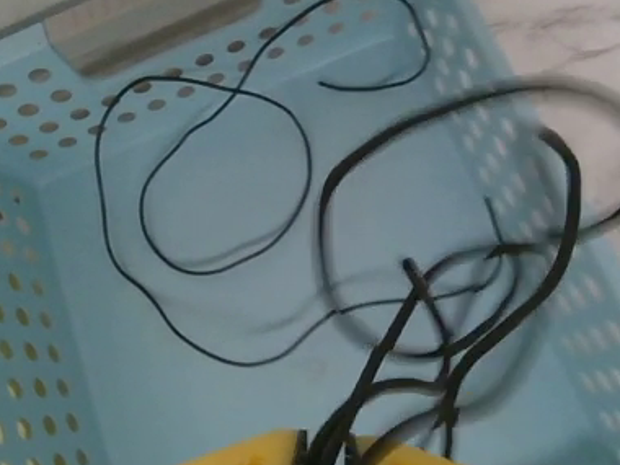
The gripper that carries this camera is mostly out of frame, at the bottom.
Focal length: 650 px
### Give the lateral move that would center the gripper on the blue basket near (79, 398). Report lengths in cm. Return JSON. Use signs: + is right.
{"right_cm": -10.4}

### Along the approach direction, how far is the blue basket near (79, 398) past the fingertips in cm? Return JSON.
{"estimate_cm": 14.0}

